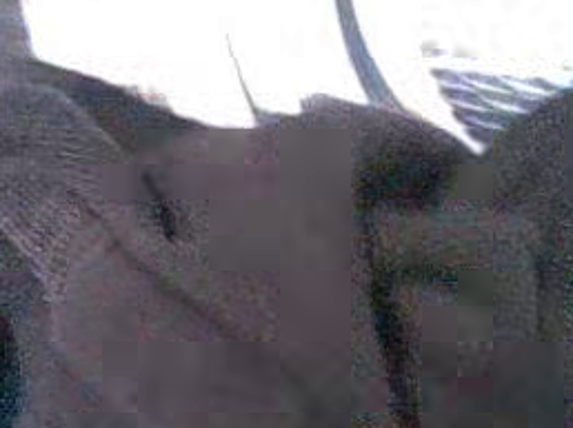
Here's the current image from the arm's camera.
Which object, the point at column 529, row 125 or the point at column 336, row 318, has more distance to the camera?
the point at column 529, row 125

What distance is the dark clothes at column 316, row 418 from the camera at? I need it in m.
approximately 0.081 m

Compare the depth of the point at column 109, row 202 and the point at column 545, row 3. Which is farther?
the point at column 545, row 3

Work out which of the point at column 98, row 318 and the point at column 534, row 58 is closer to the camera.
the point at column 98, row 318

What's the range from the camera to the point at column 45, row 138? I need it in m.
approximately 0.110 m

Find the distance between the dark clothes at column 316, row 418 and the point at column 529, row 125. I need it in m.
approximately 0.046 m

